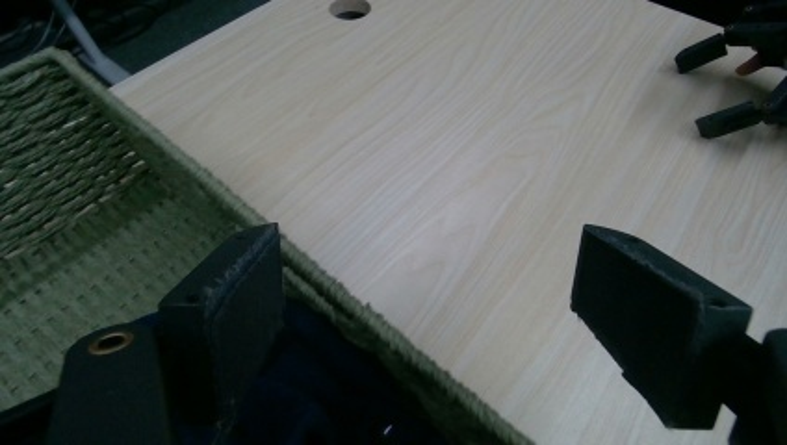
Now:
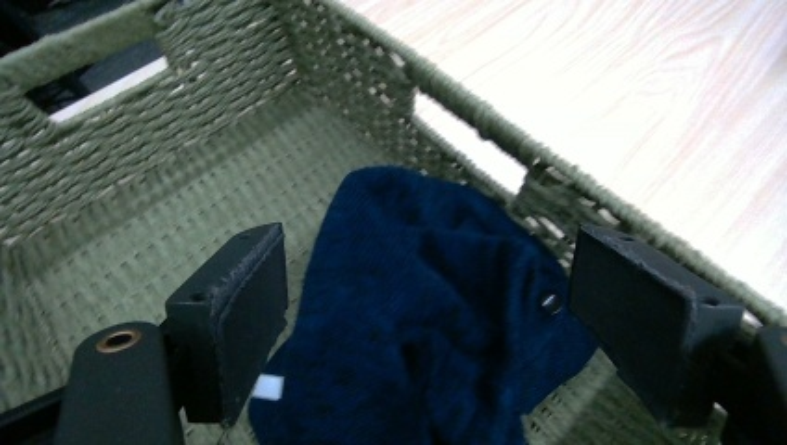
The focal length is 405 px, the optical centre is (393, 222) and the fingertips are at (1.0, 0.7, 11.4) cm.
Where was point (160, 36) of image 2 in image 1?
out of view
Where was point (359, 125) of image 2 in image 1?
[210, 220]
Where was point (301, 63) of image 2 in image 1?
[143, 156]
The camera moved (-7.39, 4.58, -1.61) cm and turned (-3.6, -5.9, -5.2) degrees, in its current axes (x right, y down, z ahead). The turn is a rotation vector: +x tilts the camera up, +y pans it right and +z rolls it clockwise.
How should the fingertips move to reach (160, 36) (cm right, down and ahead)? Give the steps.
In image 1: out of view, so can't triangulate
Depth by eye ≈ 25.9 cm
Right of the camera ≈ -15.1 cm
Down from the camera ≈ -12.1 cm
From the fingertips = (right, down, depth) - fingertips = (-15.1, -12.1, 25.9) - (1.0, 0.7, 11.4) = (-16.1, -12.8, 14.5) cm
Between the fingers? no
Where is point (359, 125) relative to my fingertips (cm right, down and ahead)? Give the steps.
In image 1: (210, 220)
Lens distortion: small
Without the rotation = (210, 220) rotated by (3.6, 5.9, 5.2) degrees = (260, 181)
Shift in x = 260 - 359 = -99 px
Pixels from centre = 260 - 393 = -133 px
Depth = (focal length * move right - pixels from centre * move ahead) / shift = (405 * (-7.39) - (-133) * (-1.61)) / (-99) = (-2992.95 - 214.13) / (-99) = -3207.08 / (-99) = 32.4 cm
Right of the camera = (x - centre x) * depth / focal length = (359 - 393) * 32.4 / 405 = -2.7 cm
Down from the camera = (y - centre y) * depth / focal length = (125 - 222) * 32.4 / 405 = -7.8 cm
From the fingertips = (right, down, depth) - fingertips = (-2.7, -7.8, 32.4) - (1.0, 0.7, 11.4) = (-3.7, -8.5, 21.0) cm
Between the fingers? no
